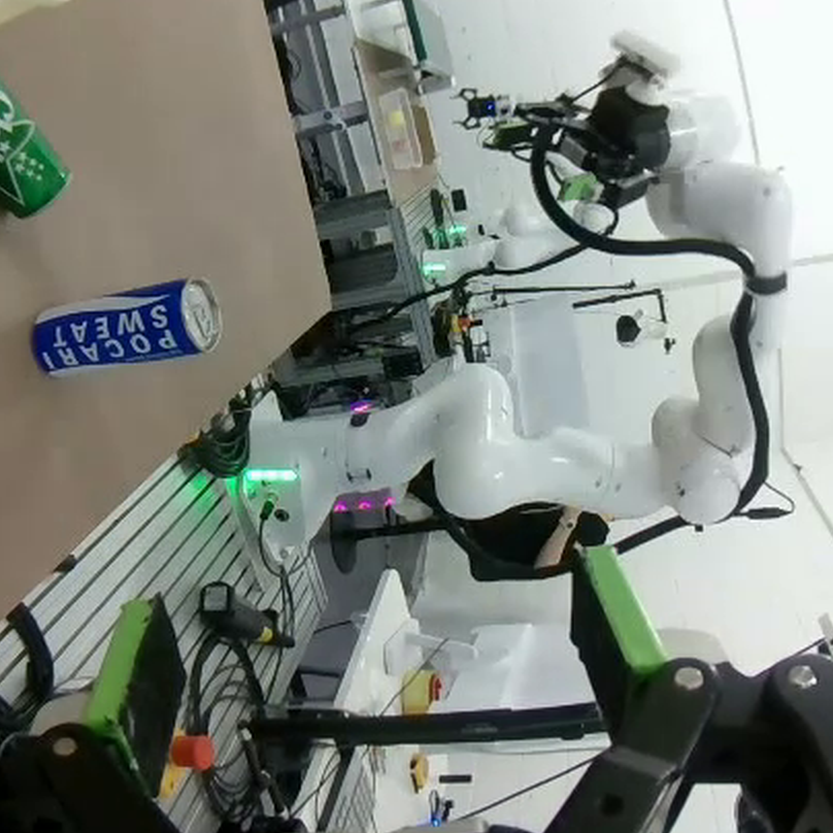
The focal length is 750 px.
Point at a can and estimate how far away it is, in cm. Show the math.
Position in the image: (170, 318)
Opposite edges: (120, 294), (131, 361)
Span in the image = √((131 − 120)² + (361 − 294)²) = 68 px
True span ≈ 5.1 cm
Distance = focal length × true span / span in the image = 750 × 5.1 / 68 = 56.2 cm
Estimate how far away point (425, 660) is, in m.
1.47
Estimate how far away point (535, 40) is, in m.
3.38
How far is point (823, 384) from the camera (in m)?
3.58
